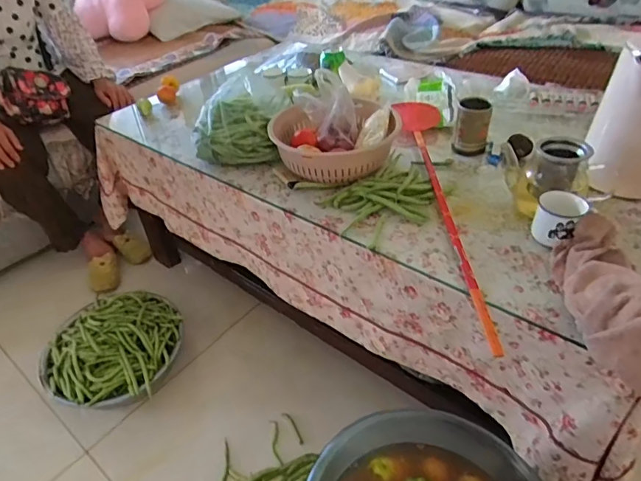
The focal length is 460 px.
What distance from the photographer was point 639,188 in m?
0.775

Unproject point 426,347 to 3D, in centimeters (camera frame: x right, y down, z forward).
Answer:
(17.7, 17.9, 77.7)

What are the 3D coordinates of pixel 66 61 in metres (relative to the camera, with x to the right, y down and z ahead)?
(-0.746, -0.524, 1.299)

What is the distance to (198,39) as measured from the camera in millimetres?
1598

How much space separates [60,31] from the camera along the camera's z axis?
1267mm

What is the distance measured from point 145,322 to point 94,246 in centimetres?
43.6

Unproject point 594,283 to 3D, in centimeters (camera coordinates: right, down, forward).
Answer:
(34.1, 5.4, 58.8)

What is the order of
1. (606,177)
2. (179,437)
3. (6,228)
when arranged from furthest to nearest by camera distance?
(6,228)
(179,437)
(606,177)

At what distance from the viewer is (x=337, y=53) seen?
109.5cm

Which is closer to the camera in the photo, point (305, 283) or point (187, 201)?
point (305, 283)

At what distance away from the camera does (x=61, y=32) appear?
49.93 inches

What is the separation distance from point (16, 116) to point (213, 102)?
2.129 feet

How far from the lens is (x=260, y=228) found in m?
0.907

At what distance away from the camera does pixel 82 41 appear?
1.291 metres

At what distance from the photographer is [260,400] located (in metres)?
1.035

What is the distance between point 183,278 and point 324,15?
108.7 cm

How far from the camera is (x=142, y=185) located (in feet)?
3.731

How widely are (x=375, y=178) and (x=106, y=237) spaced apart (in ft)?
3.265

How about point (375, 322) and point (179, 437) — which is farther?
point (179, 437)

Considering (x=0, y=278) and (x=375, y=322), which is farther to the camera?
(x=0, y=278)

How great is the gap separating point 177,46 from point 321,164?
3.564ft

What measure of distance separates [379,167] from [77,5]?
1426 mm

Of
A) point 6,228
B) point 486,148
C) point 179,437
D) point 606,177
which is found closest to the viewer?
point 606,177
